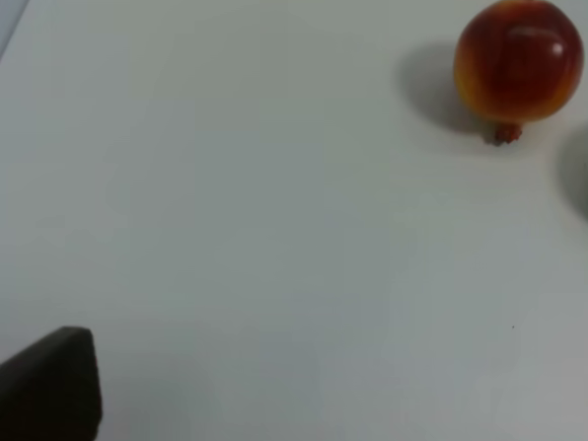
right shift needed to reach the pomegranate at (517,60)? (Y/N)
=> Y
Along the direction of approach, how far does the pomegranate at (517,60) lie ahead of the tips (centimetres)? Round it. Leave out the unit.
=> 28
